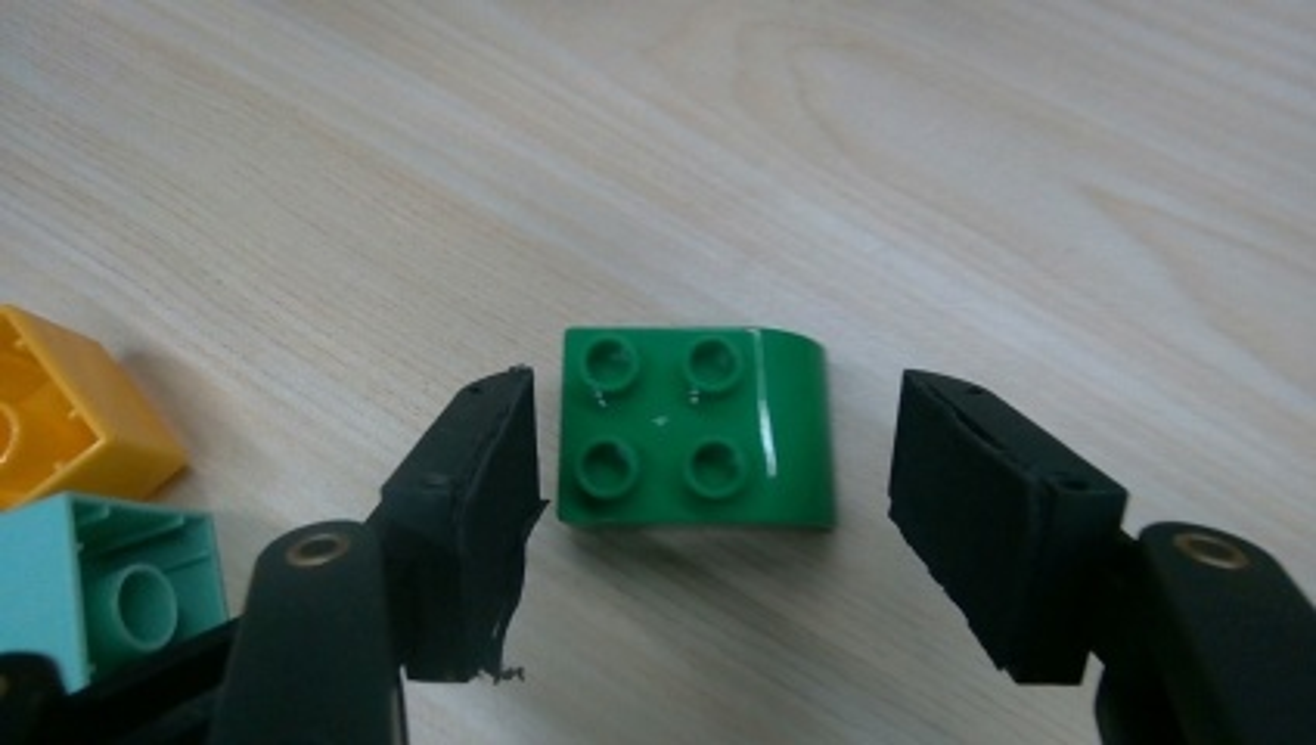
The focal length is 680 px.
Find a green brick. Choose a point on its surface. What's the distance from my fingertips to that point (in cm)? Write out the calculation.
Where the fingertips would meet: at (710, 411), depth ≈ 11.2 cm
Green brick: at (696, 429), depth ≈ 11.2 cm
Ahead = object depth - fingertip depth = 11.2 - 11.2 = 0.0 cm
Right of the fingertips ≈ -0.2 cm
Down from the fingertips ≈ 0.3 cm
Straight-line distance = √(ahead² + right² + down²) = √(0.0² + (-0.2)² + 0.3²) = 0.4 cm
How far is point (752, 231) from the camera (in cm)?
14.0
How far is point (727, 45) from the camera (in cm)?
15.4
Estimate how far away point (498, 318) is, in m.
0.134
